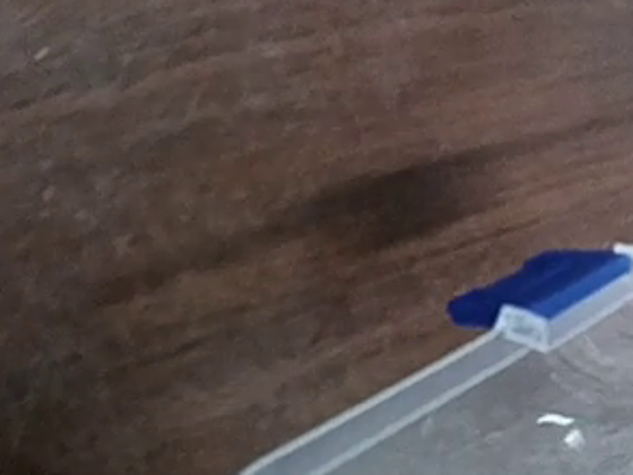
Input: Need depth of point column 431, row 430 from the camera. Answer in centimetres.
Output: It's 13.0 cm away.
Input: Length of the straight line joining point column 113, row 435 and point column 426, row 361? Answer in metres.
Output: About 0.059 m.
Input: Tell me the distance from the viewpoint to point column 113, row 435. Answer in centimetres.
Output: It's roughly 11.2 cm from the lens.
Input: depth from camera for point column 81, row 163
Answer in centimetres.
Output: Roughly 11.7 cm.
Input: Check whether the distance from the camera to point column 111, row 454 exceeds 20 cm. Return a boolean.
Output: false
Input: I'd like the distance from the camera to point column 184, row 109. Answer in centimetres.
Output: That's 12.6 cm.
